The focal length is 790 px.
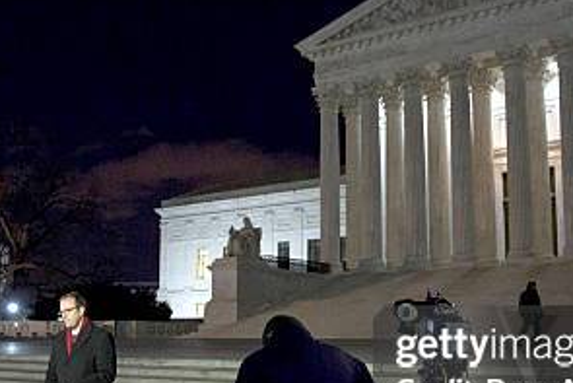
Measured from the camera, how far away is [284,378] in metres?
3.83

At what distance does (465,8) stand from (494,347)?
63.5 feet

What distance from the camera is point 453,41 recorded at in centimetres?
3399

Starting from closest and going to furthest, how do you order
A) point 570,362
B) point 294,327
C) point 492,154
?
point 294,327 < point 570,362 < point 492,154

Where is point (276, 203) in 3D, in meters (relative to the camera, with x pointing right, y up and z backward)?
(-0.68, -0.83, -54.69)

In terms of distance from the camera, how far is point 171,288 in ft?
195

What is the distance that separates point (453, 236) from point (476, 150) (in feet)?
12.9

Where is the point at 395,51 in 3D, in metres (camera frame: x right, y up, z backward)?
(4.84, 6.21, -35.81)

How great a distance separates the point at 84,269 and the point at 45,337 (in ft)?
32.0

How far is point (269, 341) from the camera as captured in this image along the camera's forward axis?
3943 mm

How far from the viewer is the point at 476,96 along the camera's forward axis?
34758 millimetres

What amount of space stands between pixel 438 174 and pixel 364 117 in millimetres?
4328

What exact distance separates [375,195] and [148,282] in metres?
41.9

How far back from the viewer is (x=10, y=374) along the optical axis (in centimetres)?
1691

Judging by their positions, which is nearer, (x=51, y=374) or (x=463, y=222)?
(x=51, y=374)

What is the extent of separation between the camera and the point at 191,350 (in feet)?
59.0

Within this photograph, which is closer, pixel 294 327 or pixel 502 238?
pixel 294 327

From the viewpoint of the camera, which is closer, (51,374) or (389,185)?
(51,374)

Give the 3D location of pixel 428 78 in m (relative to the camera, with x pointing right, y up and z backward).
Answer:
(6.22, 4.92, -35.28)

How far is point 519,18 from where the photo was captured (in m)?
32.4

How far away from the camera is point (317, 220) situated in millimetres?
52664

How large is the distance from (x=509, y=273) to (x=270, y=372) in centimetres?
2647

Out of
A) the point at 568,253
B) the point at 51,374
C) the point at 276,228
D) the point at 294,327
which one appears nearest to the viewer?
the point at 294,327
